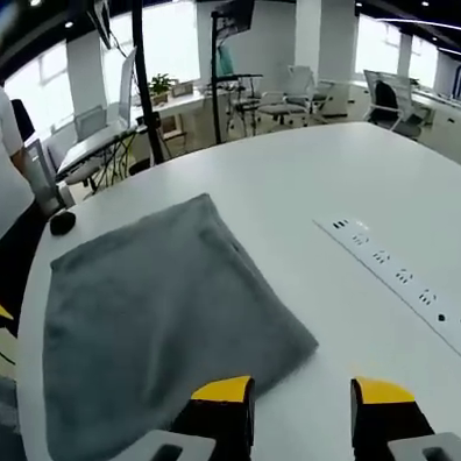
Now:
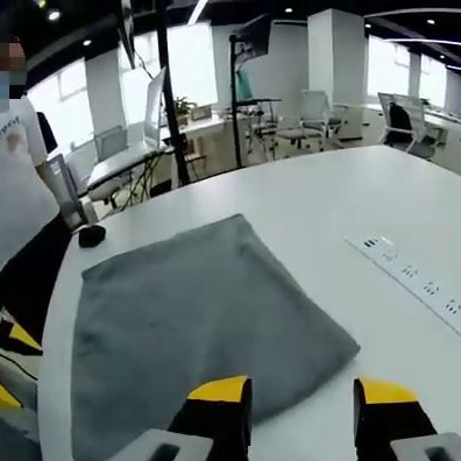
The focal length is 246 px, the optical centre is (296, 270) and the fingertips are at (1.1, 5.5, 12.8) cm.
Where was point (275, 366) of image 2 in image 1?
[231, 358]
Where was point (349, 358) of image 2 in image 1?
[308, 353]
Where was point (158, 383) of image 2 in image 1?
[121, 376]
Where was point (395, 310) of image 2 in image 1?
[362, 299]
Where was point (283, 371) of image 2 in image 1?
[240, 365]
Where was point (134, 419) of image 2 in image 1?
[101, 413]
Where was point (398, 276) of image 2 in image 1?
[368, 262]
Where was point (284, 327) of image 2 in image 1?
[242, 318]
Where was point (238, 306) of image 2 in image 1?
[196, 295]
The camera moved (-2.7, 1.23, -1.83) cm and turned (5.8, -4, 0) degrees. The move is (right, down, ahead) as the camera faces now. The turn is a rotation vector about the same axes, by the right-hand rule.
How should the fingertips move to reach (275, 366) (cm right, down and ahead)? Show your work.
Same point in image 1: (231, 358)
Lens distortion: too large to triangulate
Estimated depth ≈ 23.9 cm
Right of the camera ≈ -2.2 cm
Down from the camera ≈ 9.9 cm
From the fingertips = (right, down, depth) − fingertips = (-2.2, 9.9, 23.9) − (1.1, 5.5, 12.8) = (-3.3, 4.4, 11.1) cm
Between the fingers? no
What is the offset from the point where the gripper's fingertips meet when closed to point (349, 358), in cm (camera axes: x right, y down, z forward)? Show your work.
Same point in image 1: (308, 353)
Lens distortion: too large to triangulate
Estimated depth ≈ 24.2 cm
Right of the camera ≈ 5.6 cm
Down from the camera ≈ 9.3 cm
From the fingertips = (right, down, depth) − fingertips = (5.6, 9.3, 24.2) − (1.1, 5.5, 12.8) = (4.5, 3.8, 11.4) cm
Between the fingers? no
